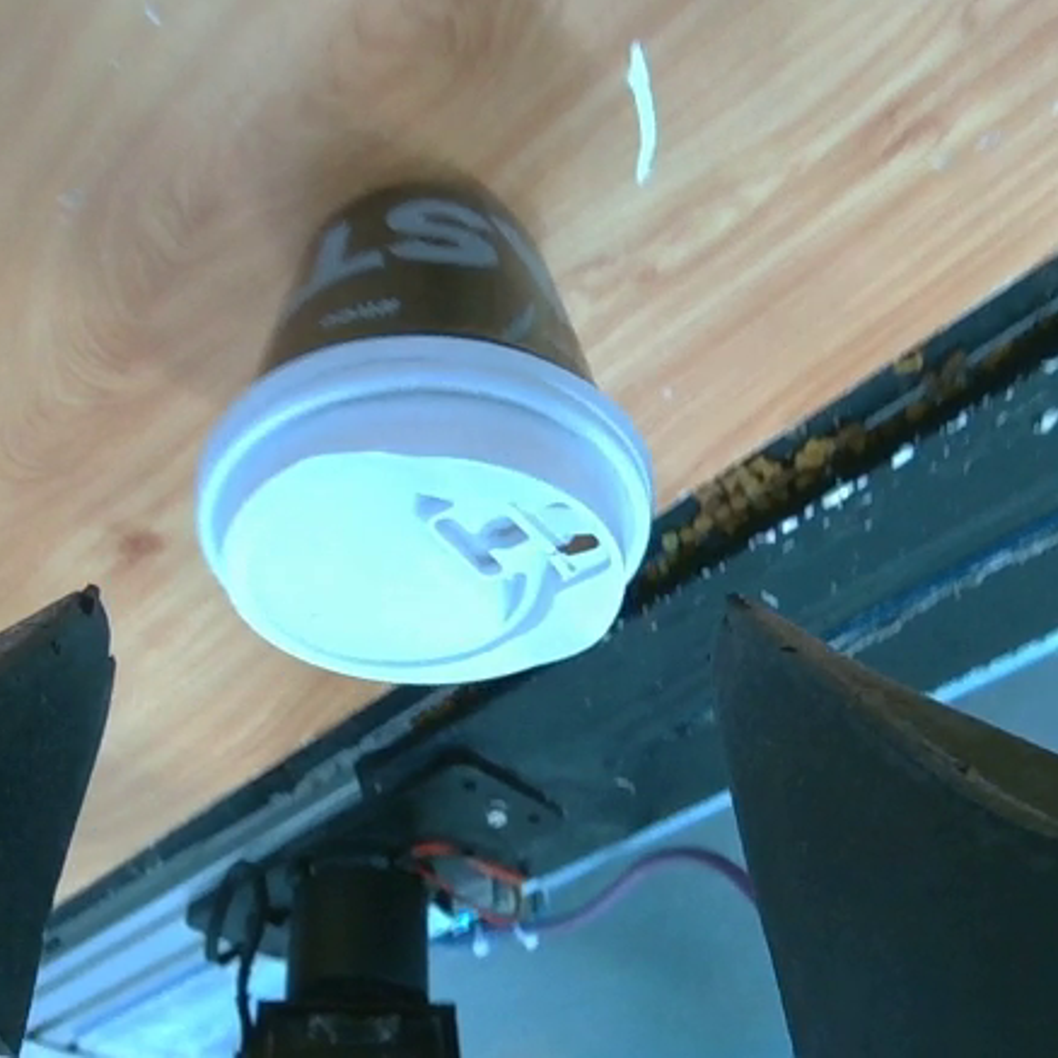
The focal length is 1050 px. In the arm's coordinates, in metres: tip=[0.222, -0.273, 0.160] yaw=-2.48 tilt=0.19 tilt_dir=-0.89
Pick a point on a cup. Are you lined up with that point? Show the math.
Cup: pixel (421, 467)
Going straight down, the gripper lands at: (412, 440)
Gap right in the image ≈ 0.001 m
Gap up in the image ≈ -0.005 m
Image right, in the arm's axes = (cos(yaw), sin(yaw)) = (cos(-2.48), sin(-2.48)) = (-0.789, -0.614)
Image up, in the arm's axes = (-sin(yaw), cos(yaw)) = (0.614, -0.789)
Move = gap right × image right + gap up × image up = 0.001 × (-0.789, -0.614) + (-0.005) × (0.614, -0.789) = (-0.004, 0.003) m
Goal = tip + move = (0.222, -0.273) + (-0.004, 0.003) = (0.218, -0.270) m
Distance to move = √((-0.004)² + 0.003²) = 0.005 m
Lined up (within 0.02 m)? 0.005 < 0.02, so yes
